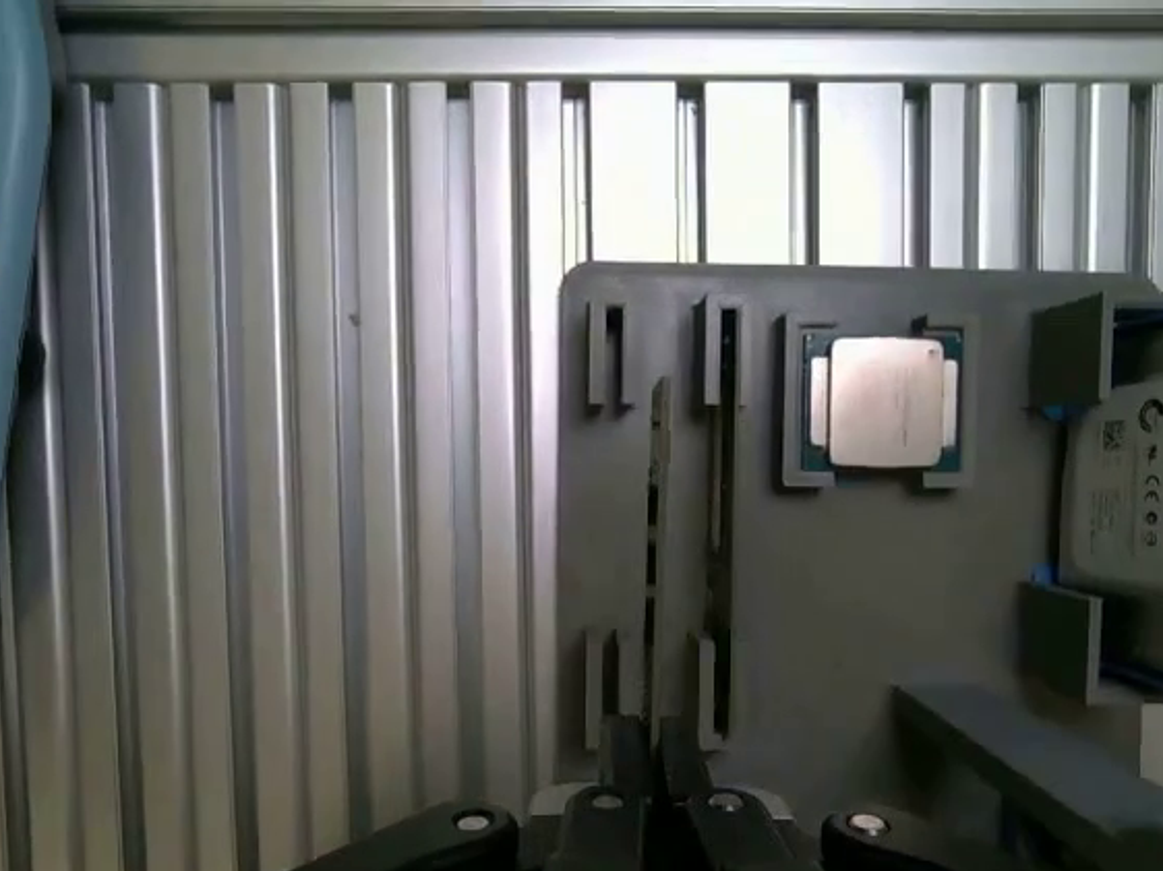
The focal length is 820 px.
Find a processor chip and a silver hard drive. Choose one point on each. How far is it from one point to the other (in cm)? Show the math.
Processor chip: at (886, 400), depth ≈ 26.0 cm
Silver hard drive: at (1161, 487), depth ≈ 22.8 cm
Difference in the image plane ≈ 7.3 cm
Depth difference = 26.0 − 22.8 = 3.2 cm
Straight-line distance = √(difference in the image plane² + depth difference²) = √(7.3² + 3.2²) = 8.0 cm
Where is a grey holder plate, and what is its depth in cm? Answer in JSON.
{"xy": [830, 619], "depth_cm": 27.6}
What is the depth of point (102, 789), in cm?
27.8
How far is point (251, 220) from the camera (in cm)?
27.3
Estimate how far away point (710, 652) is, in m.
0.266
